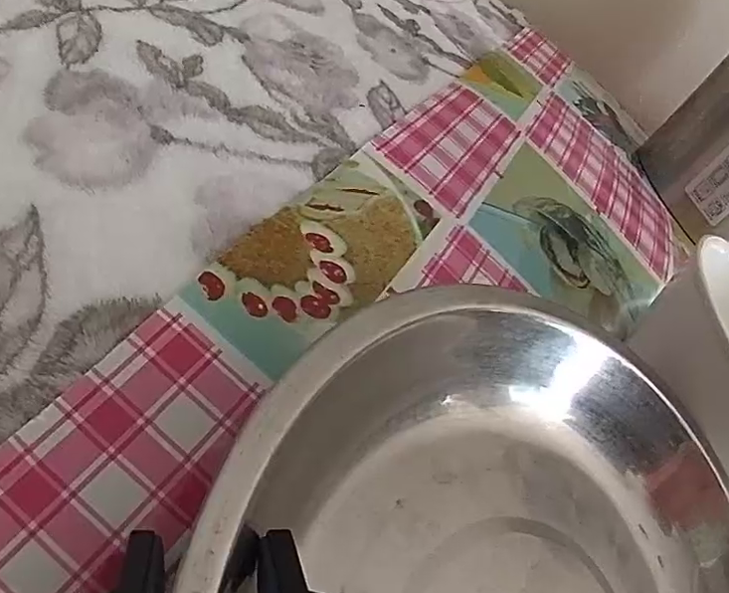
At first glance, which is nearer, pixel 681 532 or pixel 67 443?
pixel 67 443

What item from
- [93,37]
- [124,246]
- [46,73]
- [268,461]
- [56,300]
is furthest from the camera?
[93,37]

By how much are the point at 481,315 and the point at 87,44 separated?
175 millimetres

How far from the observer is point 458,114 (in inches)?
12.23

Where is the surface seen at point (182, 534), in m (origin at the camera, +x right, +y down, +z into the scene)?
(-0.038, 0.052, 0.121)

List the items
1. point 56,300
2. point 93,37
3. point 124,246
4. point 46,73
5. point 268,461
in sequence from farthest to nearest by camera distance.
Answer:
point 93,37 > point 46,73 > point 124,246 > point 56,300 > point 268,461

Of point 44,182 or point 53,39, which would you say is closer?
point 44,182

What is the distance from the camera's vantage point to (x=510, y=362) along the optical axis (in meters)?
0.18

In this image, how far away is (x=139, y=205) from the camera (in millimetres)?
171

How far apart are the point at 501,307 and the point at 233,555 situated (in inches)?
4.20

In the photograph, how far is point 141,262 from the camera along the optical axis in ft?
0.52

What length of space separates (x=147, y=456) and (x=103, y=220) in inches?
2.83

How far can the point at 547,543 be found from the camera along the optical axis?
6.90 inches

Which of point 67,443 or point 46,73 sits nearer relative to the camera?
point 67,443

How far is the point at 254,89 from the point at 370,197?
6.5cm

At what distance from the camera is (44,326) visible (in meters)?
0.13

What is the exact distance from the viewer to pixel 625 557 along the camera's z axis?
189mm

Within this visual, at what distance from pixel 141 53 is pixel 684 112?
16.05 inches

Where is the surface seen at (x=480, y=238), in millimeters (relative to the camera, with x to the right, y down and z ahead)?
(49, -24, 250)

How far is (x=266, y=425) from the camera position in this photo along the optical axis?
112 mm

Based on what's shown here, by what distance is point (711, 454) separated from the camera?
201mm

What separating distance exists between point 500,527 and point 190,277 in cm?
11.5

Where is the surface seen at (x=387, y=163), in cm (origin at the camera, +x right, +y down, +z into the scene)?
(1.1, -5.4, 24.6)
